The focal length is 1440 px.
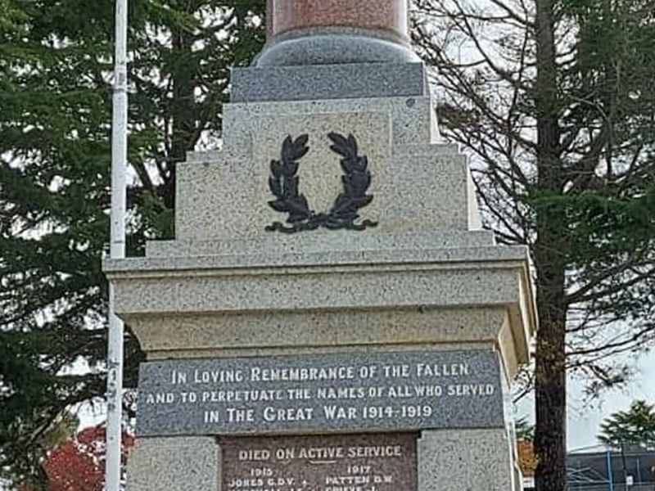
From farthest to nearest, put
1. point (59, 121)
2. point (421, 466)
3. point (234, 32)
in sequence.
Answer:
point (234, 32) → point (59, 121) → point (421, 466)

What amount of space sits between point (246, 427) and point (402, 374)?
0.66 m

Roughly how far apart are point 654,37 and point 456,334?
11833mm

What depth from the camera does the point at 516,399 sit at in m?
18.4

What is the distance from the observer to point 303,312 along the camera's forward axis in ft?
19.1

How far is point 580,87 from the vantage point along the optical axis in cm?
1767

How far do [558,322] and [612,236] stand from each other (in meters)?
2.11

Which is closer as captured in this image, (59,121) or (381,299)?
(381,299)

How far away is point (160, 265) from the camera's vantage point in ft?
19.3

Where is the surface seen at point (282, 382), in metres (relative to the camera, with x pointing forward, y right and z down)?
(5.82, -0.18, 0.55)

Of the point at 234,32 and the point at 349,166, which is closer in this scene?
the point at 349,166

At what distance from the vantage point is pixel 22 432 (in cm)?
1878

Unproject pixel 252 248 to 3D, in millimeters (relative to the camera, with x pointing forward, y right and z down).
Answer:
(5969, -310, 12)

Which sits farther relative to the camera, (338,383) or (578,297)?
(578,297)

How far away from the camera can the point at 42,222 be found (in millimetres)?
17438

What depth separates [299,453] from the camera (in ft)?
19.0

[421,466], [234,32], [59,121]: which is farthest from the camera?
[234,32]

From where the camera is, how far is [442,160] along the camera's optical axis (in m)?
6.07

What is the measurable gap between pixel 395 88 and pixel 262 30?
12486 millimetres

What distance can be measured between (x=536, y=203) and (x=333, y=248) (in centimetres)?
1004

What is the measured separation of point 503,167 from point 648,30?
8.11ft

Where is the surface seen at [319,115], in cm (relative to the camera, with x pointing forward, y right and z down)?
(620, -3, -56)

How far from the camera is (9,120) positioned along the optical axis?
627 inches
